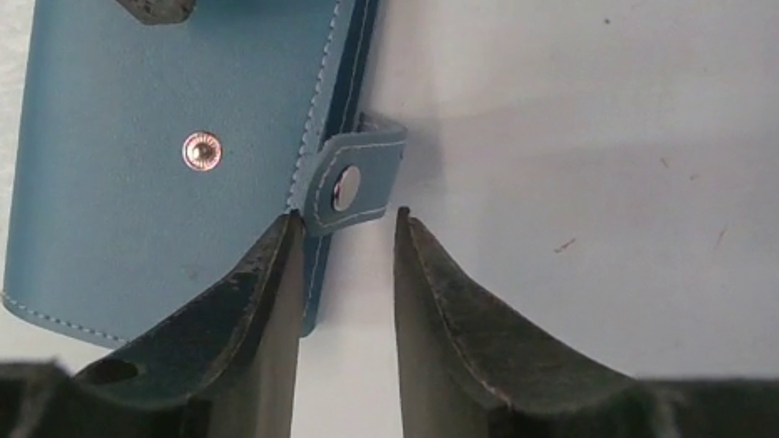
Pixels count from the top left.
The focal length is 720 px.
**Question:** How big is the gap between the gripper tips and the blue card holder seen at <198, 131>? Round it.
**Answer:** 4 cm.

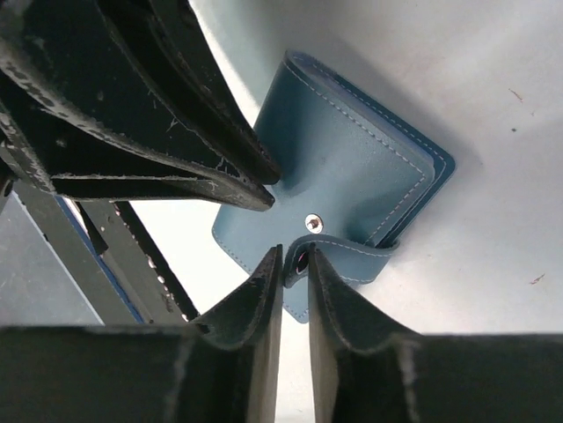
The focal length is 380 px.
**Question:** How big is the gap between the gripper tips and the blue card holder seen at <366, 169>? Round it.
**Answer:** 4 cm.

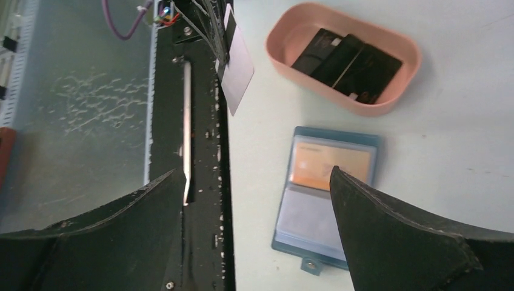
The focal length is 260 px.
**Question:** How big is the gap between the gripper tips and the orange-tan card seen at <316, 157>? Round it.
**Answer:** 18 cm.

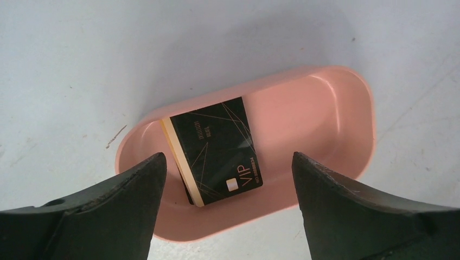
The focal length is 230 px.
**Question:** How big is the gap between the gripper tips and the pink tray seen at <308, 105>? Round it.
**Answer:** 10 cm.

